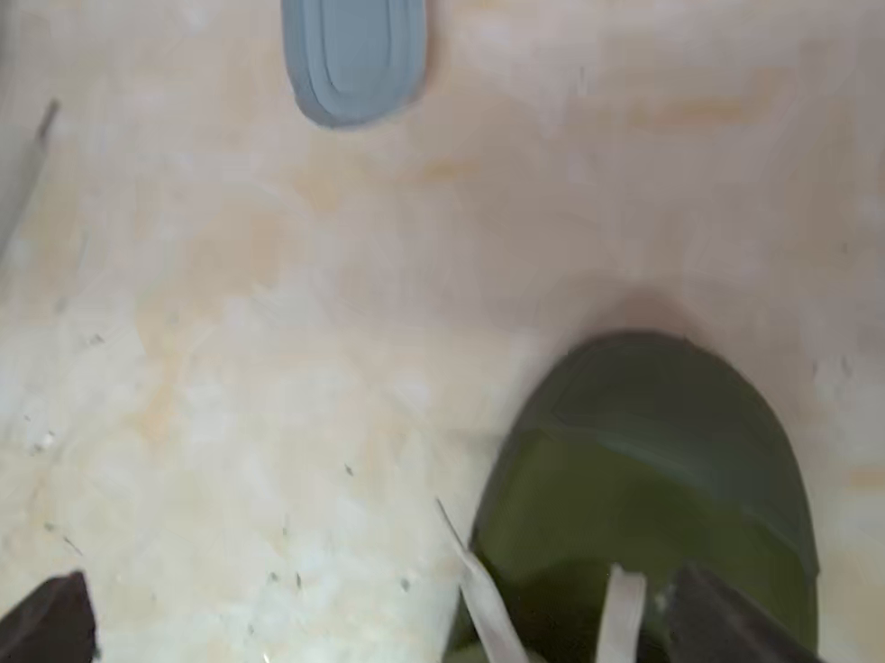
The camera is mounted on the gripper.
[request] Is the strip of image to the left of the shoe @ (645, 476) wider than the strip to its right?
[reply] yes
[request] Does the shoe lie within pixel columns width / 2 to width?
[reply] yes
